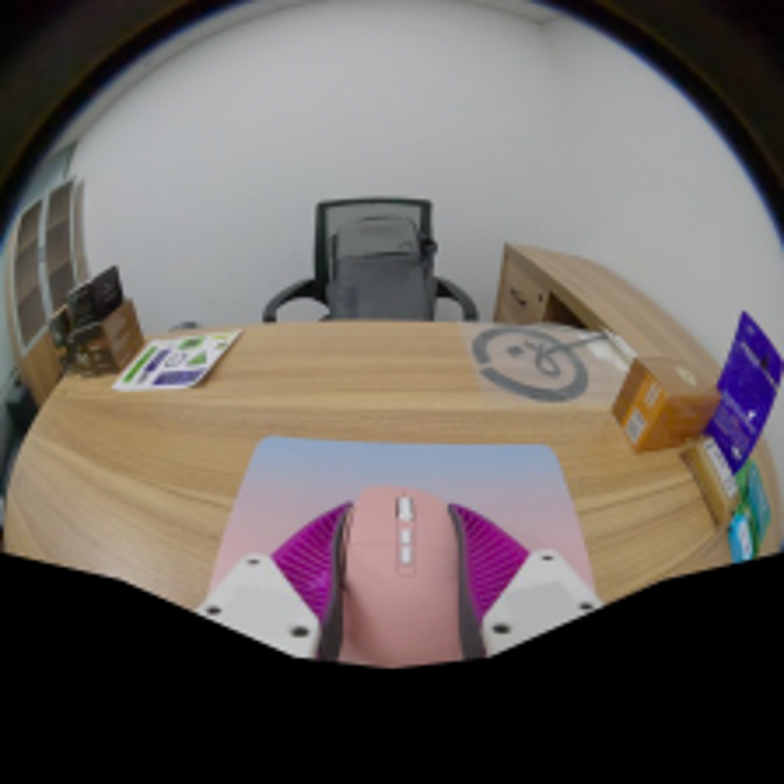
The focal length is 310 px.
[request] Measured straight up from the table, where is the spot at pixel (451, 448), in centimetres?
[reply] 0.0
